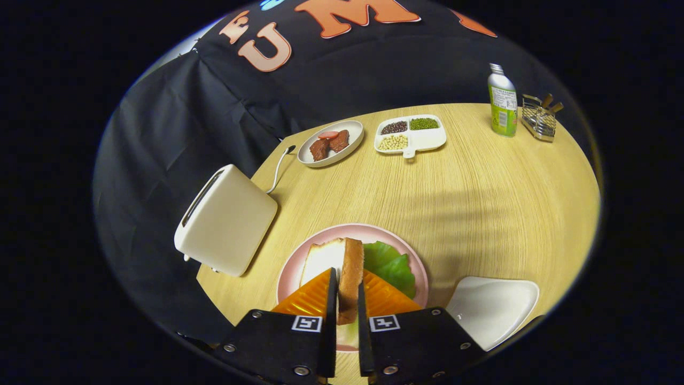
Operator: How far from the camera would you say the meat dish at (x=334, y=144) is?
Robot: 44.6 cm.
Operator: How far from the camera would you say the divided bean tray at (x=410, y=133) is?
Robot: 33.9 cm.
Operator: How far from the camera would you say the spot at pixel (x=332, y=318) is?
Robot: 7.3 cm.
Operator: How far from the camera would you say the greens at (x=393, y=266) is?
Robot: 17.5 cm.
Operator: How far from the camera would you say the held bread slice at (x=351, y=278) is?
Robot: 11.7 cm.
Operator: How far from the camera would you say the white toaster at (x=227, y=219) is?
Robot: 26.3 cm.
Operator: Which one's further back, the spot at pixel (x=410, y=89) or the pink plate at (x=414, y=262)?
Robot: The spot at pixel (x=410, y=89).
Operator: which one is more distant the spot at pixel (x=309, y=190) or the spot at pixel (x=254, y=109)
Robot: The spot at pixel (x=254, y=109).
